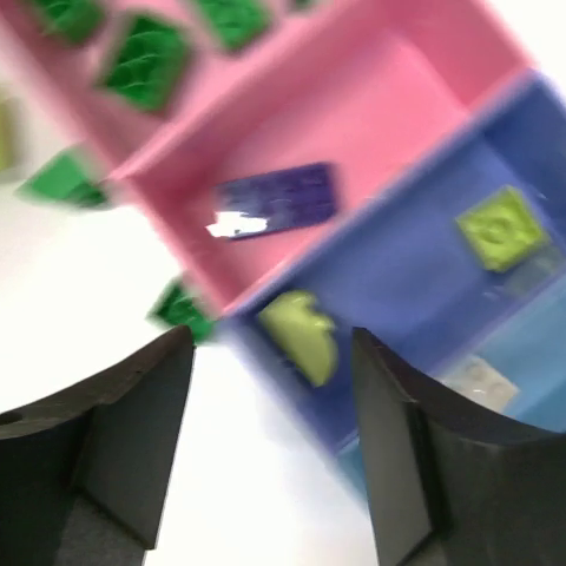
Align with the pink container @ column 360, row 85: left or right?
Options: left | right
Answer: right
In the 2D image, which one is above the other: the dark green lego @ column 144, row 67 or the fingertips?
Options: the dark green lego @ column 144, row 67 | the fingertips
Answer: the dark green lego @ column 144, row 67
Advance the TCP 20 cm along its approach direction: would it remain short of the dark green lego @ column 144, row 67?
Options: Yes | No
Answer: No
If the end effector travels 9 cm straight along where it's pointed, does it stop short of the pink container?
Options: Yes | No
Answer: Yes
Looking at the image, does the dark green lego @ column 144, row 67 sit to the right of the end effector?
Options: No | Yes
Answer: No
